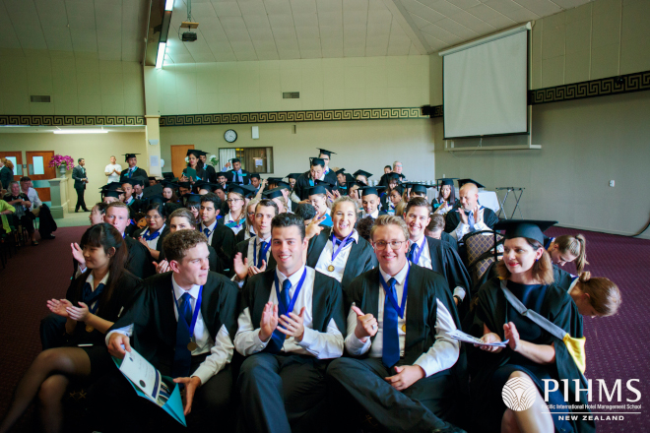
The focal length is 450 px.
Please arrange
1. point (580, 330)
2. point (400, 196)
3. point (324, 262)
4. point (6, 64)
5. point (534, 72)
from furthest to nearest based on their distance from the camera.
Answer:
point (6, 64), point (534, 72), point (400, 196), point (324, 262), point (580, 330)

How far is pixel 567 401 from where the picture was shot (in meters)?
2.03

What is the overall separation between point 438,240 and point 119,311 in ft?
7.44

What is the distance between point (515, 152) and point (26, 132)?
49.6 feet

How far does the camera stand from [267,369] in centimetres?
215

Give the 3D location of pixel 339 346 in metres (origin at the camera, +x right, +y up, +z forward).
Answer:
(0.07, -0.68, 2.34)

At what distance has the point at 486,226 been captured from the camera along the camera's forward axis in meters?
4.59

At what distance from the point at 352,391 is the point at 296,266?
0.72 metres

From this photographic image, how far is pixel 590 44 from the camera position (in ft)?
30.1

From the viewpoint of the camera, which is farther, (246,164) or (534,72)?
(246,164)

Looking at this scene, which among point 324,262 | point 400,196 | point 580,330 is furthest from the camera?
point 400,196

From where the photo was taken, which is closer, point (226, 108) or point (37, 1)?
point (37, 1)

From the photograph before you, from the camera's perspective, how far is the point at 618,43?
8.62 meters

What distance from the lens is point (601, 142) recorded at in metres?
9.34

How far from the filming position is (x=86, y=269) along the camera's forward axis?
9.86ft

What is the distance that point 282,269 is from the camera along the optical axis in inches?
97.6

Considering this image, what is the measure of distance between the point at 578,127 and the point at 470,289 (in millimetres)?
8243

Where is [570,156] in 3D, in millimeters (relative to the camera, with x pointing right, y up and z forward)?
(5500, 1334, 10000)

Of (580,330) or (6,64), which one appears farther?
(6,64)

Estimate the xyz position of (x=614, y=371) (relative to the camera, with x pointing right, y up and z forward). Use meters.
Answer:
(2.13, -1.14, 3.29)

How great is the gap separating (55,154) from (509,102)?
14326 millimetres

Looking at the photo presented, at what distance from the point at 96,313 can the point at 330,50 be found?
1219 centimetres

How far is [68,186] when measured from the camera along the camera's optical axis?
15352 millimetres
